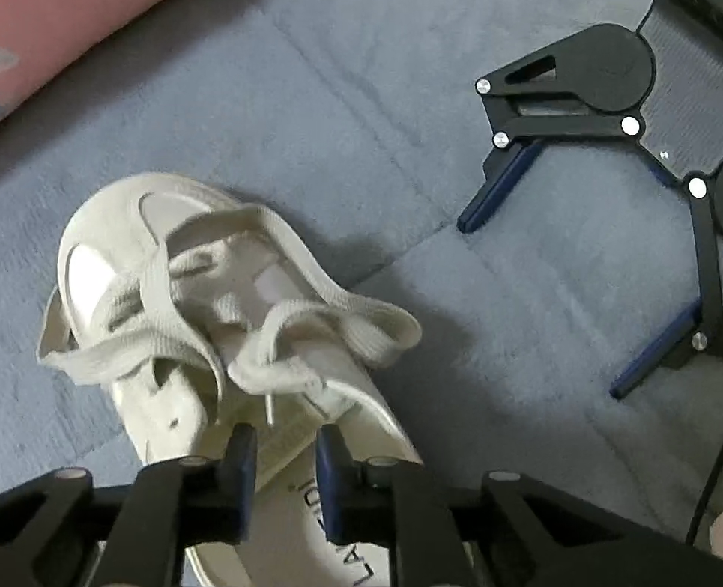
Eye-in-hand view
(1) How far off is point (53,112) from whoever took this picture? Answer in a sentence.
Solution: The distance between the lens and point (53,112) is 321 millimeters.
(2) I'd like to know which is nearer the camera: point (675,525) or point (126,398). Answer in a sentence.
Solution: Between point (675,525) and point (126,398), the one that comes first in depth is point (126,398).
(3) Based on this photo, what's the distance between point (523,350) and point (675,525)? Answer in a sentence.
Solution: The distance separating point (523,350) and point (675,525) is roughly 111 millimeters.
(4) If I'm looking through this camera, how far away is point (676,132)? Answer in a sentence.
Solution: The camera's distance to point (676,132) comes out to 203 millimeters.
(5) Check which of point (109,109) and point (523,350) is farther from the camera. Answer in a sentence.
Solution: Between point (523,350) and point (109,109), the one that lies farther from the camera is point (109,109).
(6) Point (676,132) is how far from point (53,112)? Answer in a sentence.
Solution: The vector from point (53,112) to point (676,132) has a length of 366 millimeters.
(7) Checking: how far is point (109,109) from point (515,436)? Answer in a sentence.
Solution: Point (109,109) and point (515,436) are 304 millimeters apart.
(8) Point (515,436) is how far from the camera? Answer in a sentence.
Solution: The photo places point (515,436) at a depth of 229 millimeters.
